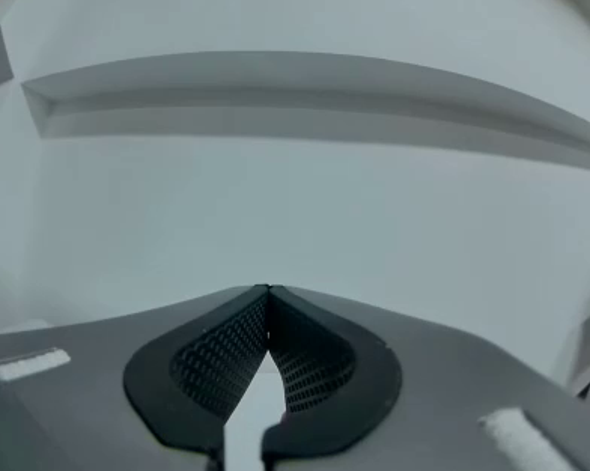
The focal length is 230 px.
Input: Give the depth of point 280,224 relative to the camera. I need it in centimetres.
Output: It's about 41.8 centimetres away.
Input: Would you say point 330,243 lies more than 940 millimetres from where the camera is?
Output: no
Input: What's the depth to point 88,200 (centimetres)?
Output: Looks like 38.0 centimetres.
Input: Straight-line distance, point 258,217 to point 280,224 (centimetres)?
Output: I'd say 4.4 centimetres.
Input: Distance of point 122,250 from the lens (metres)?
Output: The depth is 0.427 metres.
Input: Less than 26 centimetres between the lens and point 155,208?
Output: no
